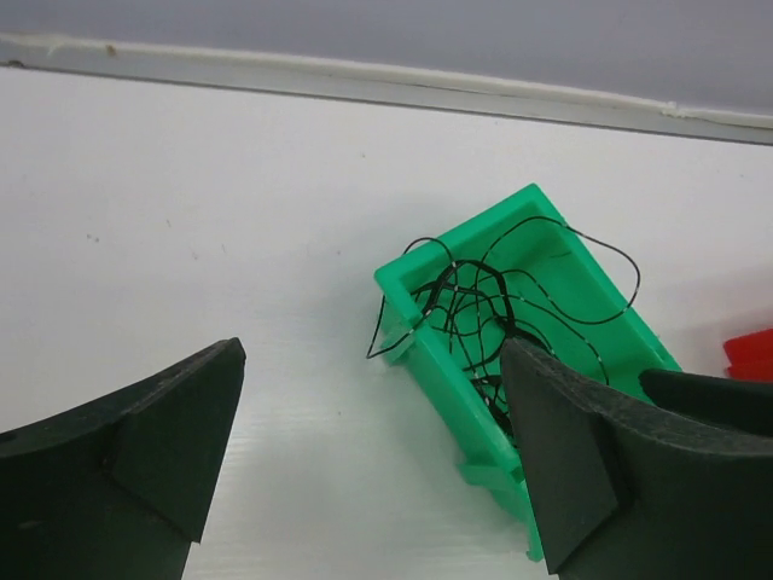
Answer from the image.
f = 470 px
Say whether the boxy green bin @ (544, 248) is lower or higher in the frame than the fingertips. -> Higher
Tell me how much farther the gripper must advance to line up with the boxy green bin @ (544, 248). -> Around 12.4 cm
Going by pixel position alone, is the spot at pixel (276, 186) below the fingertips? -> No
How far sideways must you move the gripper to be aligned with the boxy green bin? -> Right: 10.1 cm
